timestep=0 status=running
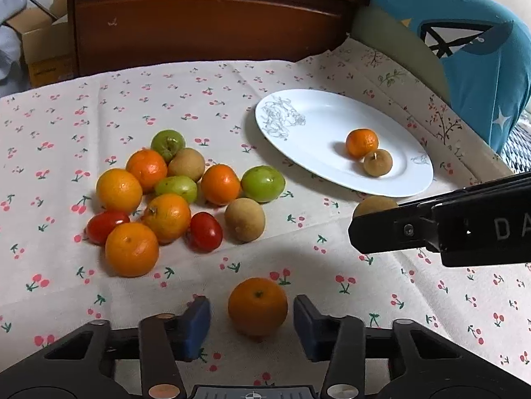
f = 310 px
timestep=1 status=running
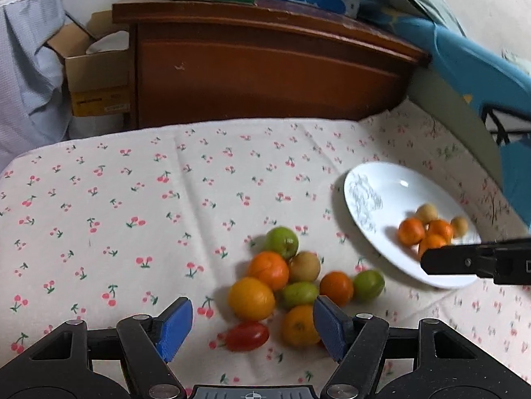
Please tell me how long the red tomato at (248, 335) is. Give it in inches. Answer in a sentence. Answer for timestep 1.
The actual length of the red tomato at (248, 335) is close to 1.3 inches.
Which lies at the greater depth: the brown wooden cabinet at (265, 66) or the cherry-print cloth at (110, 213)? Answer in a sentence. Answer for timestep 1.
Checking the brown wooden cabinet at (265, 66) against the cherry-print cloth at (110, 213), the farther from the camera turns out to be the brown wooden cabinet.
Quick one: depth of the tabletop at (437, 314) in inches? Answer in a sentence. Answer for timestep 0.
The tabletop at (437, 314) has a depth from the camera of 7.4 inches.
